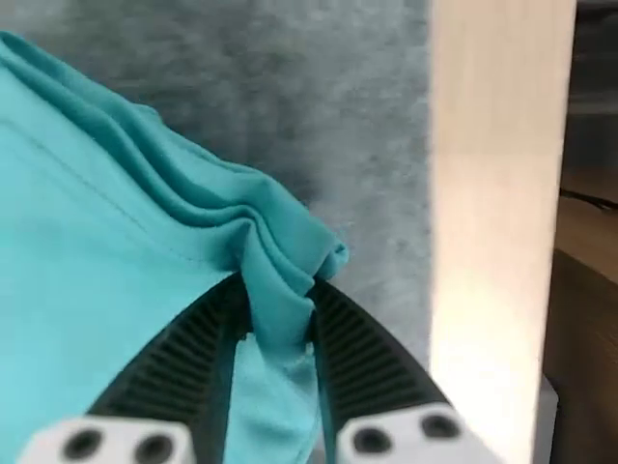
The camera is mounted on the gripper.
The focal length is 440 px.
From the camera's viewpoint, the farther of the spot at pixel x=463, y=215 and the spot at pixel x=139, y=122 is the spot at pixel x=463, y=215.
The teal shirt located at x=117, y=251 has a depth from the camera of 137 millimeters.
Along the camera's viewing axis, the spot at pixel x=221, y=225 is 134 millimeters out.
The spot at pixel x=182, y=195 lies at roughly 133 millimeters from the camera.
